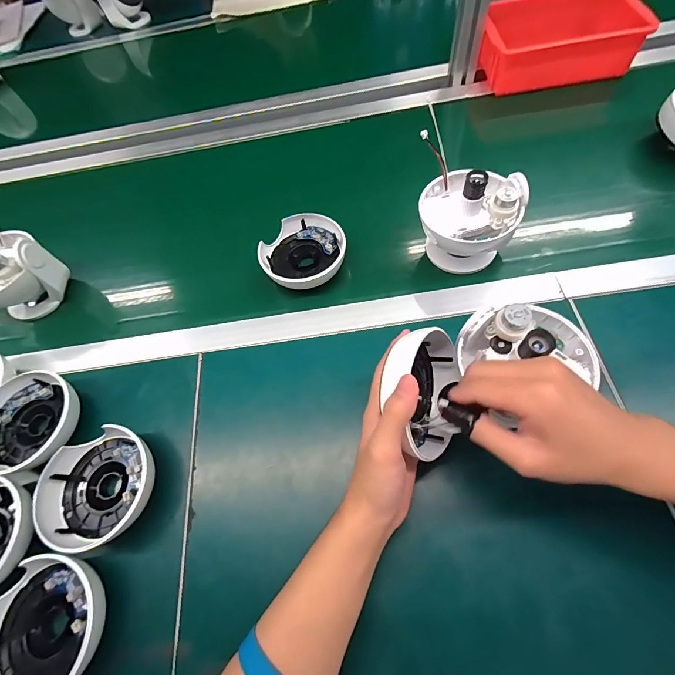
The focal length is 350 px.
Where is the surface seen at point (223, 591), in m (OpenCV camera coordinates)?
(-0.109, 0.244, 0.338)

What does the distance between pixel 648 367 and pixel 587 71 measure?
21.09 inches

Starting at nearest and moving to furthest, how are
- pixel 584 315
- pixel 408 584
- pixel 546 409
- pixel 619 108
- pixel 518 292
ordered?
pixel 546 409 < pixel 408 584 < pixel 584 315 < pixel 518 292 < pixel 619 108

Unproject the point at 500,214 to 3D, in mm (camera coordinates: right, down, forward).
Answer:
(188, -142, 405)

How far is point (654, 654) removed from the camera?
283mm

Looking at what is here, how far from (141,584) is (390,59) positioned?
2396 millimetres

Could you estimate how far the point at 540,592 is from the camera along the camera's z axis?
0.31 m

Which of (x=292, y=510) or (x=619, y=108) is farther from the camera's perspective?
(x=619, y=108)

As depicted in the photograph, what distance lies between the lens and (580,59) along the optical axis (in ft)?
1.91

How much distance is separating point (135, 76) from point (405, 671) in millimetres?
1544

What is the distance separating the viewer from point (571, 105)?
655 millimetres

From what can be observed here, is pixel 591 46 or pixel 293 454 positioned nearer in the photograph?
pixel 293 454

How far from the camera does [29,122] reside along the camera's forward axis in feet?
3.16

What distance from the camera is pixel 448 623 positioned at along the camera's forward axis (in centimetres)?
29.0

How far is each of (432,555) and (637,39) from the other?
79.9 cm

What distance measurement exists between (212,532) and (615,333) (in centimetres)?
48.5

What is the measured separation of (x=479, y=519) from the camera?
1.128 ft

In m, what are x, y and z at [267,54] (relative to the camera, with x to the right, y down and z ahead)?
(-0.233, -0.938, 1.165)

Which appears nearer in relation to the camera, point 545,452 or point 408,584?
point 545,452

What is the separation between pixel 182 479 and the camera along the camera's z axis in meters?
0.39

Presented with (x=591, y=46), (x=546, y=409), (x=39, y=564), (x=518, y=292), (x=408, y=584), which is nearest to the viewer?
(x=546, y=409)

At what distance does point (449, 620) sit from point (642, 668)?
152 millimetres

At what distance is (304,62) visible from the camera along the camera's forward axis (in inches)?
47.62
